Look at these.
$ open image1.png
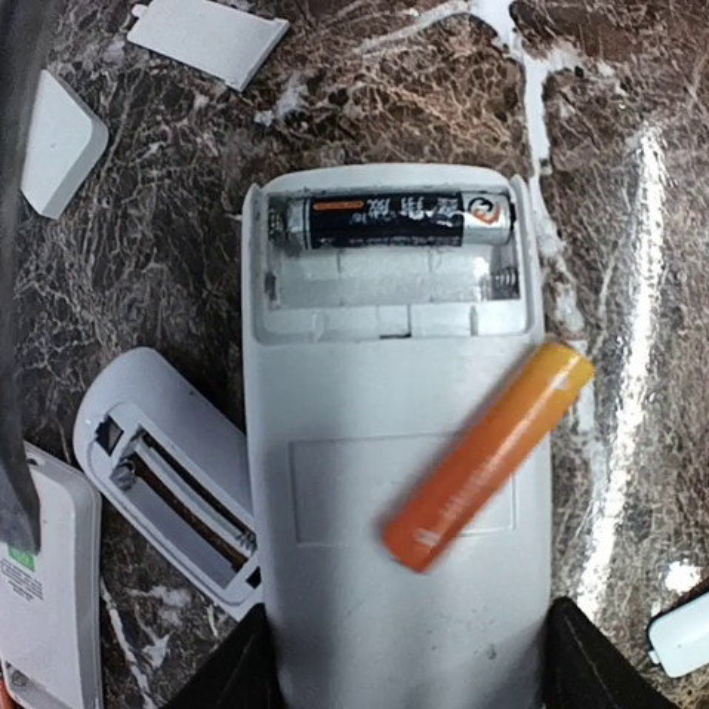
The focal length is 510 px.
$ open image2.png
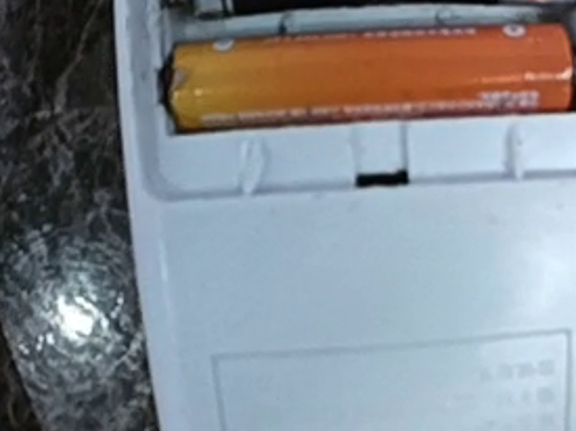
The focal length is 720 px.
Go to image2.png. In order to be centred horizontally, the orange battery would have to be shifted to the left.
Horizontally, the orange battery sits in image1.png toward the right.
